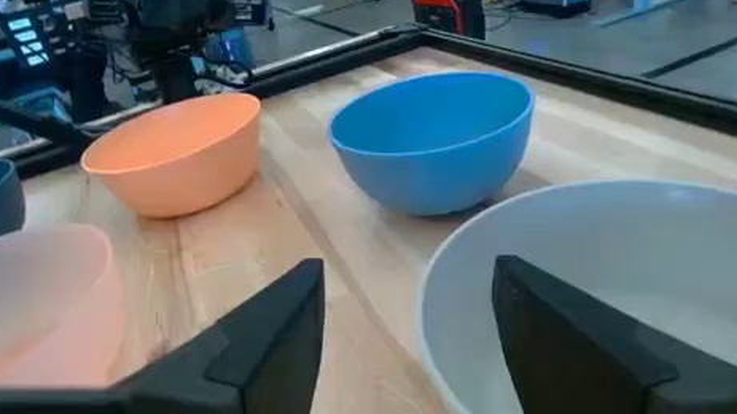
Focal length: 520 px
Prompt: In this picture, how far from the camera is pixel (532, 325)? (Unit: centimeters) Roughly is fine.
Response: 9cm

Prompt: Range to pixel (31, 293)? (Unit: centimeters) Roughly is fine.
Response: 35cm

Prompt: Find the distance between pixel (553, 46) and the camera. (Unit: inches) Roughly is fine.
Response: 116in

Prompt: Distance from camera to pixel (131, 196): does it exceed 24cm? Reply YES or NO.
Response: YES

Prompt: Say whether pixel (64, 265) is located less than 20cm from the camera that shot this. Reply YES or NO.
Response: NO

